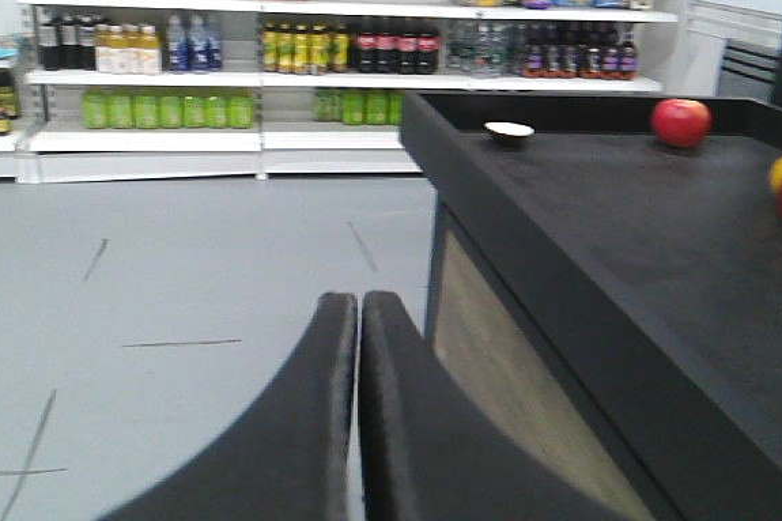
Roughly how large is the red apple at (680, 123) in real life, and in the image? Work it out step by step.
Actual size ≈ 8.7 cm
Edge pixels: (680, 99), (680, 147)
Apparent size = 147 − 99 = 48 px
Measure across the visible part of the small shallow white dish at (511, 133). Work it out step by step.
Actual size ≈ 6.0 cm
Edge pixels: (488, 133), (533, 133)
Apparent size = 533 − 488 = 45 px
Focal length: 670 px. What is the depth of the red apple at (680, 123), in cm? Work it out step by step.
Distance = focal length × actual size ÷ apparent size = 670 × 8.7 ÷ 48 = 121.4 cm
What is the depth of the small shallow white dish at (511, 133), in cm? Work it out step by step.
Distance = focal length × actual size ÷ apparent size = 670 × 6.0 ÷ 45 = 89.3 cm
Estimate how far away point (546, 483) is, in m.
0.07
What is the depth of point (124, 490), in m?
1.29
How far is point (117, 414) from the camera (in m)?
1.55
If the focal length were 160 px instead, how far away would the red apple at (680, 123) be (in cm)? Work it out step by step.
Distance = focal length × actual size ÷ apparent size = 160 × 8.7 ÷ 48 = 29.0 cm
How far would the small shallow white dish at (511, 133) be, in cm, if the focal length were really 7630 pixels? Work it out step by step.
Distance = focal length × actual size ÷ apparent size = 7630 × 6.0 ÷ 45 = 1017.3 cm
